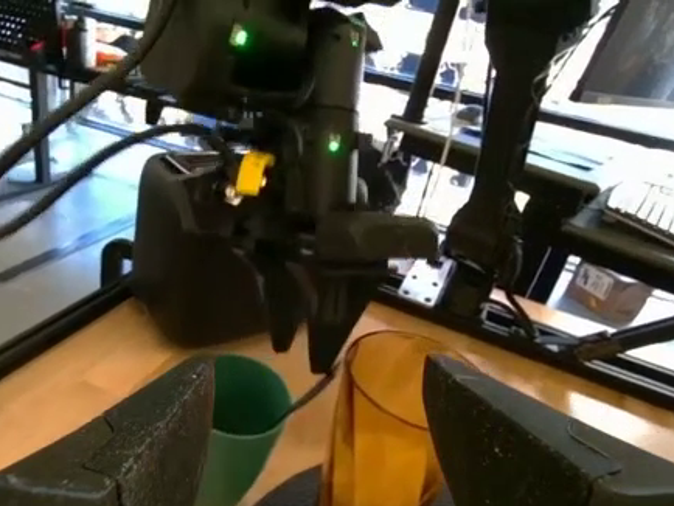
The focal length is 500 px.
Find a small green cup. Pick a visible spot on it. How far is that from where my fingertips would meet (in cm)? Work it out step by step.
Where the fingertips would meet: pixel (316, 372), depth ~ 11.0 cm
Small green cup: pixel (253, 401), depth ~ 37.7 cm
Forward = object depth - fingertip depth = 37.7 - 11.0 = 26.7 cm
Right of the fingertips ~ -2.2 cm
Down from the fingertips ~ 6.8 cm
Distance = sqrt(forward**2 + right**2 + down**2) = sqrt(26.7**2 + (-2.2)**2 + 6.8**2) = 27.6 cm
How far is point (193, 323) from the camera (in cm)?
51.5
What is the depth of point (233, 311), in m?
0.53
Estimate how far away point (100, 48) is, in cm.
228.5
